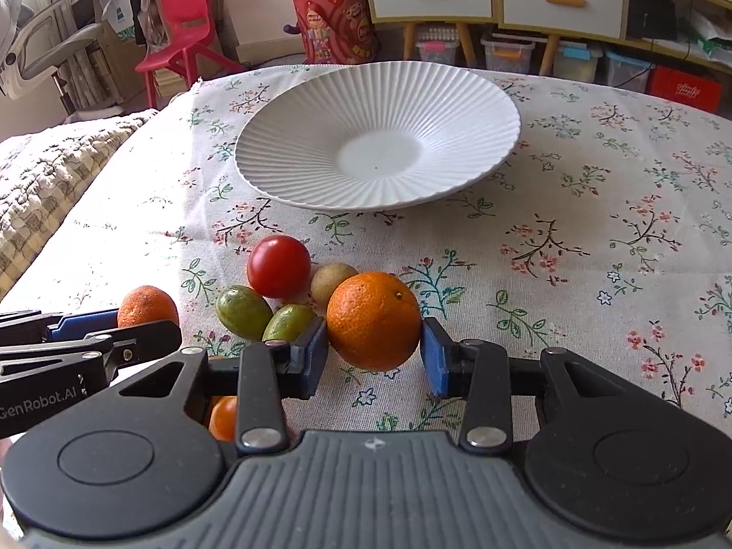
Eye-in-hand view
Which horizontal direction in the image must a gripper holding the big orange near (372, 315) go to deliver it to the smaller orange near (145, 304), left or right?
left
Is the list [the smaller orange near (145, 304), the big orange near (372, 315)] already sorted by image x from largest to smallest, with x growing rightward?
no
